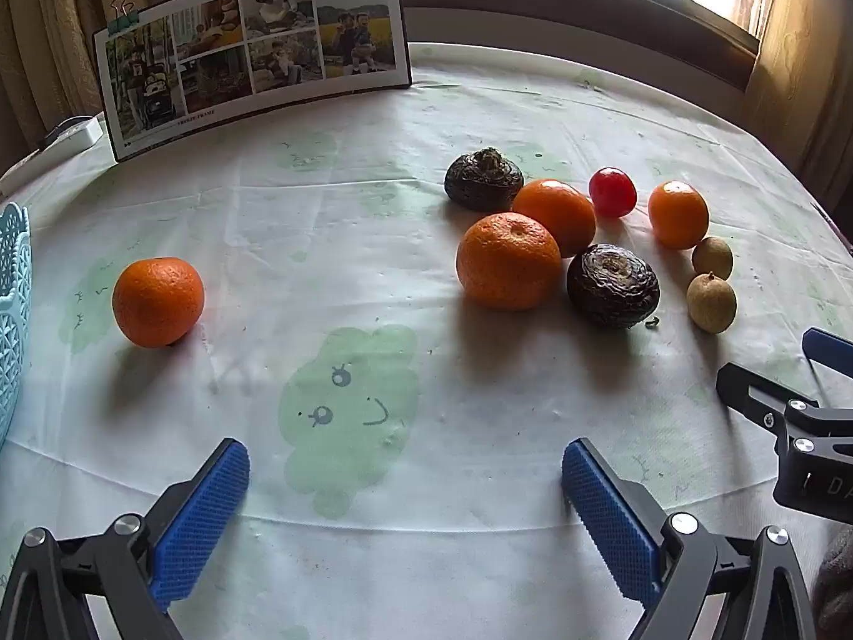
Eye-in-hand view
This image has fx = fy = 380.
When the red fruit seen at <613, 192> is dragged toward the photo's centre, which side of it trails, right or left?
right
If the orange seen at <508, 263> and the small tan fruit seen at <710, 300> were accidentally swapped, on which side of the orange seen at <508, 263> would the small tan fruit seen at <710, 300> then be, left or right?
left
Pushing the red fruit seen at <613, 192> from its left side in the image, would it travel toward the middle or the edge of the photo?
the edge
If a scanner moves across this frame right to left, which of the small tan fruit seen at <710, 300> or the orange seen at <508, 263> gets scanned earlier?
the small tan fruit
